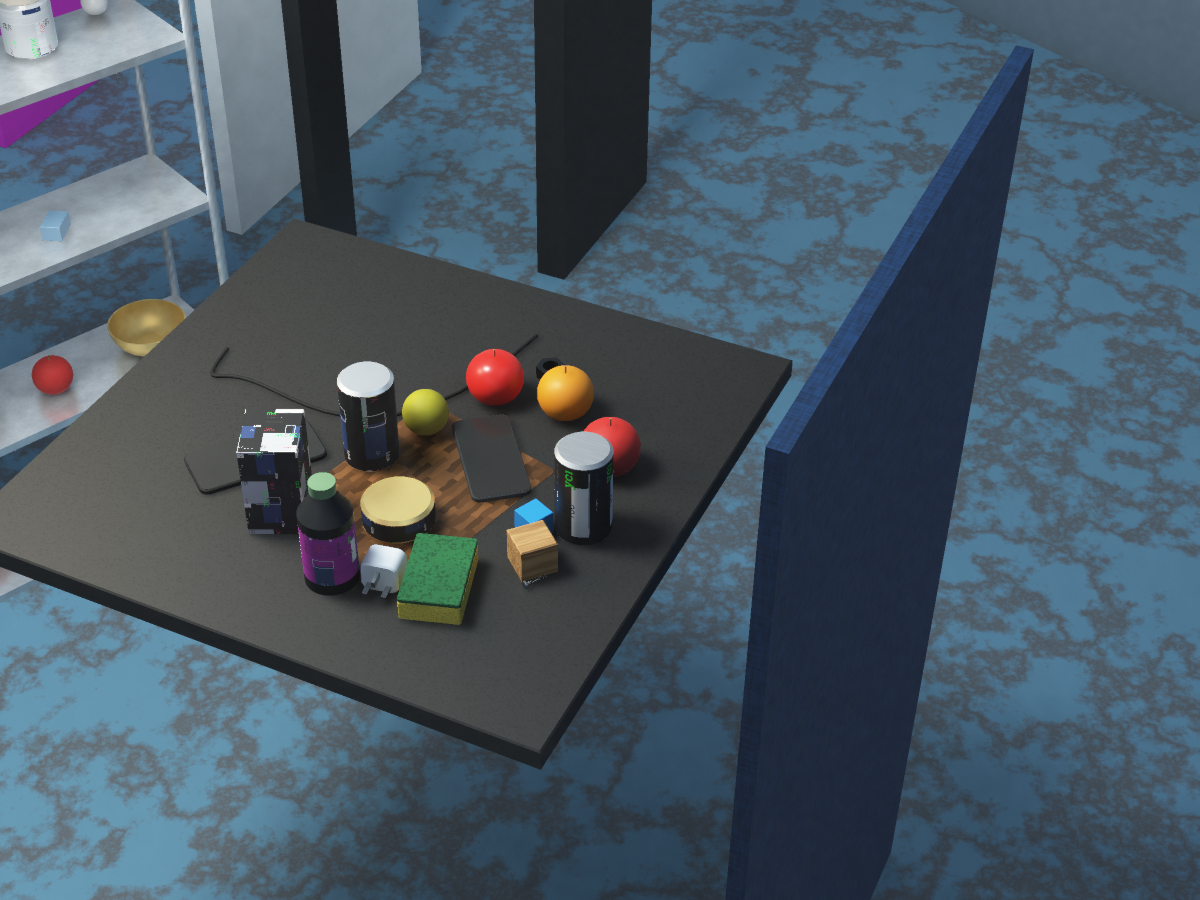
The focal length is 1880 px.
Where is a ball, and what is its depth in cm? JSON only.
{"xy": [425, 412], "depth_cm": 225.3}
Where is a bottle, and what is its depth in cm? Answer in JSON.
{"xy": [327, 538], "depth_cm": 202.4}
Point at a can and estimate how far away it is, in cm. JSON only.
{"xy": [368, 416], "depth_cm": 217.8}
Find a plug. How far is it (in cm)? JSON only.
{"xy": [383, 570], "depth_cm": 206.1}
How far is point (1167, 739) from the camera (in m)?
3.11
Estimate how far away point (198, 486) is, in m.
2.21
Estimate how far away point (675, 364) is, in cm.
240.6
